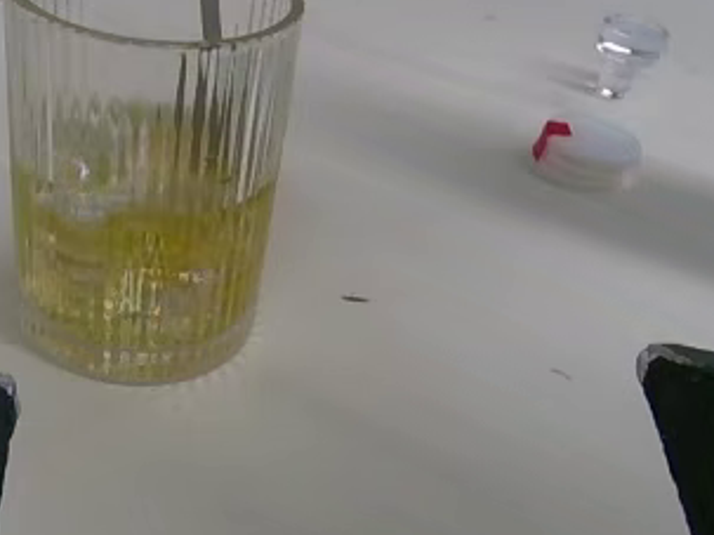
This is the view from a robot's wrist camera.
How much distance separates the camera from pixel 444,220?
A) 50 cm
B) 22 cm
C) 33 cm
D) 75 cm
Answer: C
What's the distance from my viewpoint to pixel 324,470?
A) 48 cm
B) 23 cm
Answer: B
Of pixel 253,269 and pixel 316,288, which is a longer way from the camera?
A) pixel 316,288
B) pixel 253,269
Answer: A
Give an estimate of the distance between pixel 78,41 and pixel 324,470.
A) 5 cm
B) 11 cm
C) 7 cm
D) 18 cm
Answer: B
